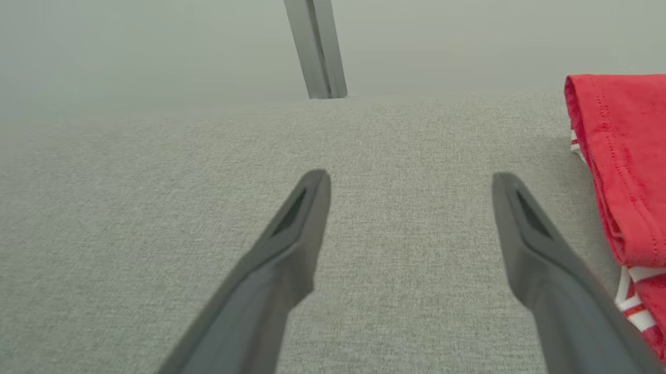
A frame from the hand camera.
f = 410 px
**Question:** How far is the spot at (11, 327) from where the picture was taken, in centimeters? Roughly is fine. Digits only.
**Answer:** 27

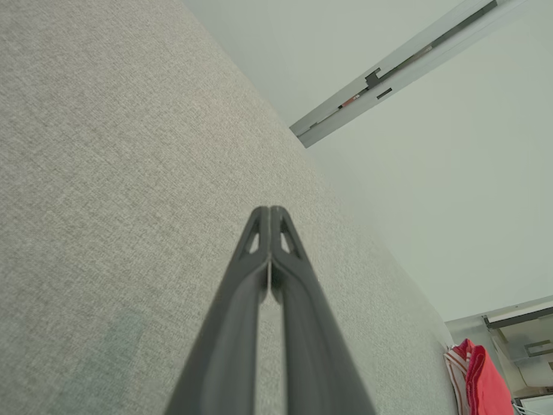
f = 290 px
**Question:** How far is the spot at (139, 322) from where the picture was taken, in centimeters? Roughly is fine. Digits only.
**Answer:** 15

